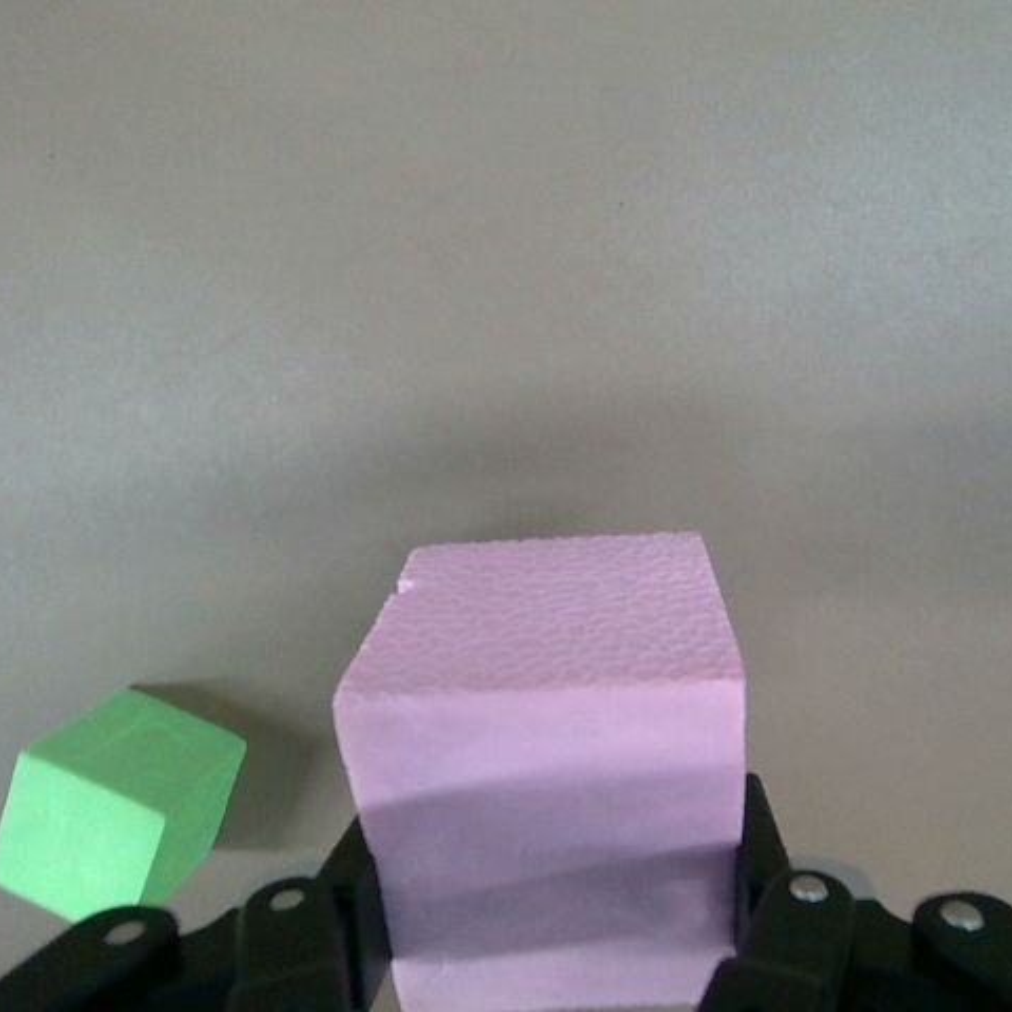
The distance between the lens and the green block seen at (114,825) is 299 mm.
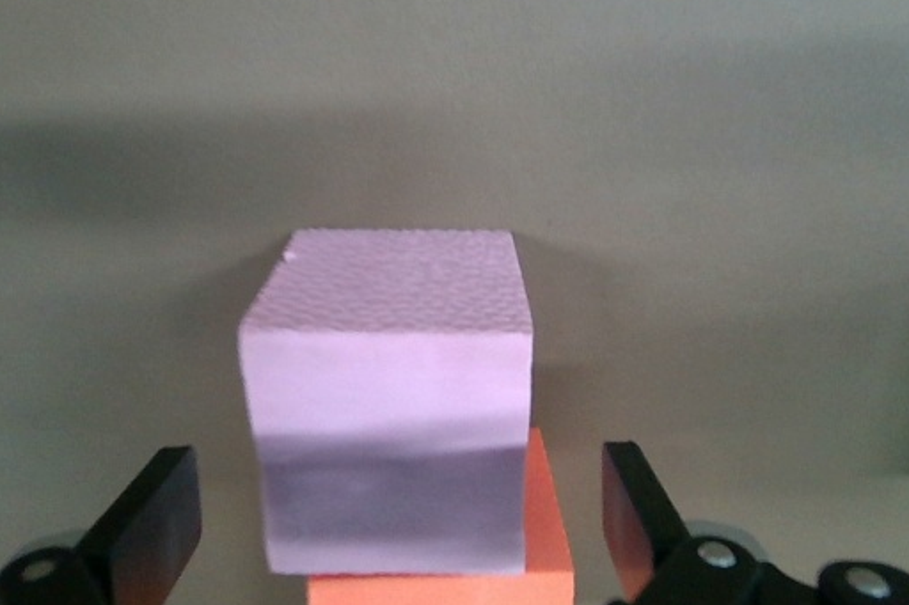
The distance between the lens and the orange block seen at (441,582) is 154 mm.
